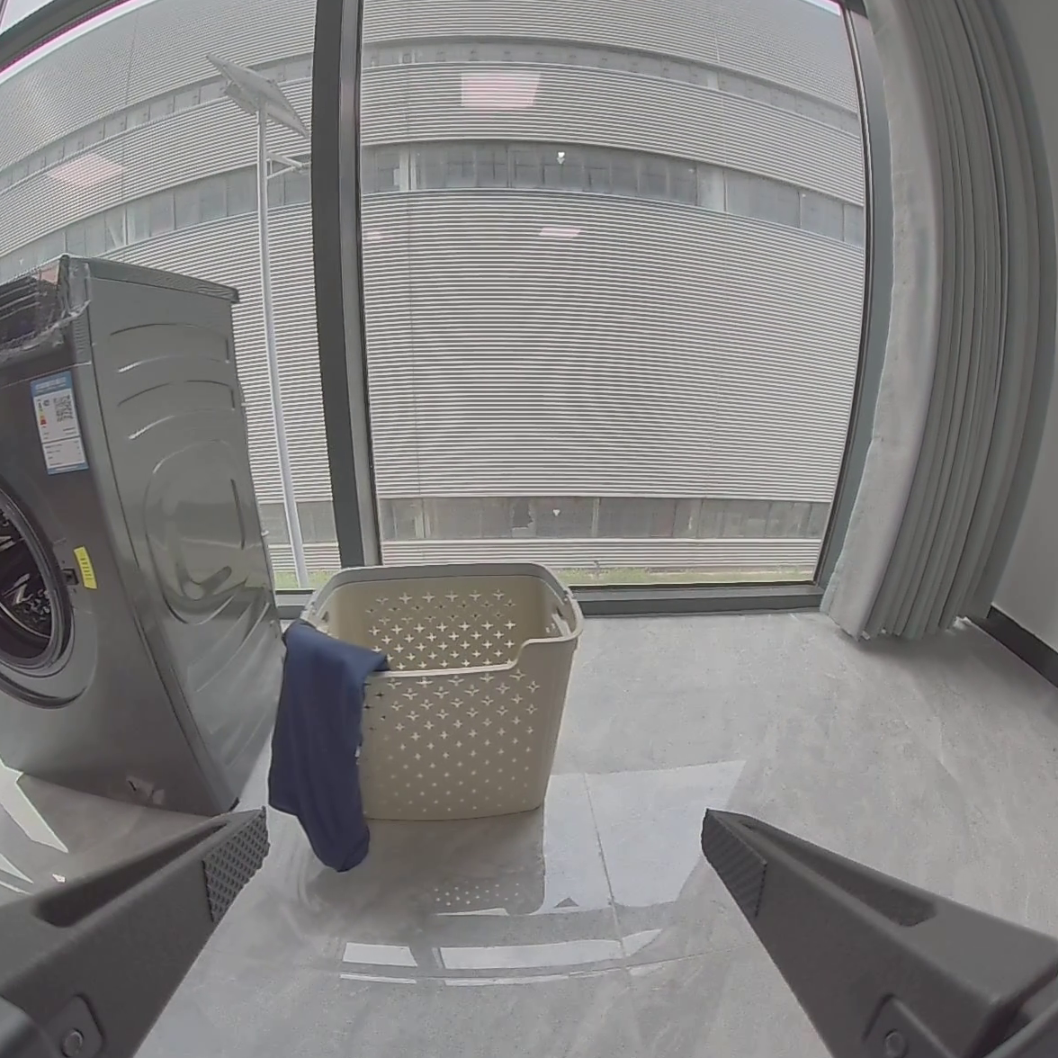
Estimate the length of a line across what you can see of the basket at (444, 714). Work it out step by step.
Actual size ≈ 41.2 cm
Edge pixels: (442, 564), (446, 818)
Apparent size = √((446 - 442)² + (818 - 564)²) = 254 px
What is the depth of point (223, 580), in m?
0.704
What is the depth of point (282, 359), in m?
1.038
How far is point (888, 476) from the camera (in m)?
0.933
